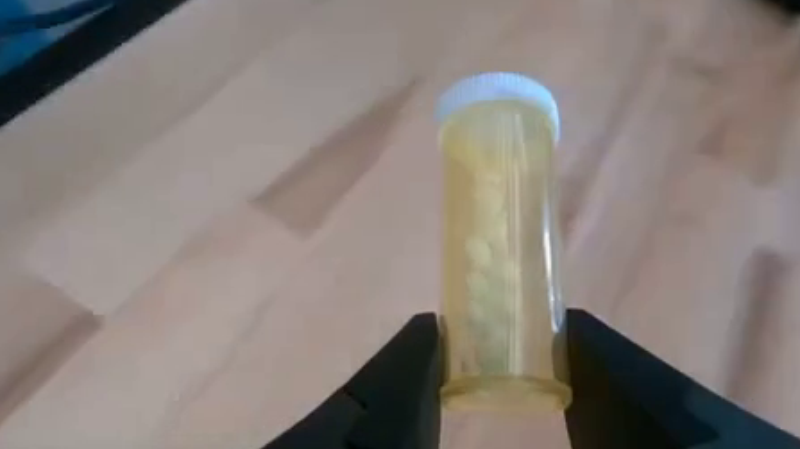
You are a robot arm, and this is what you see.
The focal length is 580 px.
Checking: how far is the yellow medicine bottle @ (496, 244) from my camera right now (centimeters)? ~10.2 cm
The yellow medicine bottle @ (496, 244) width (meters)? ~0.021 m
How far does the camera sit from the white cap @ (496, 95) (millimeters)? ~117 mm
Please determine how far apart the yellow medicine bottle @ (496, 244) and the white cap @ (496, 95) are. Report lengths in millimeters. ~33 mm
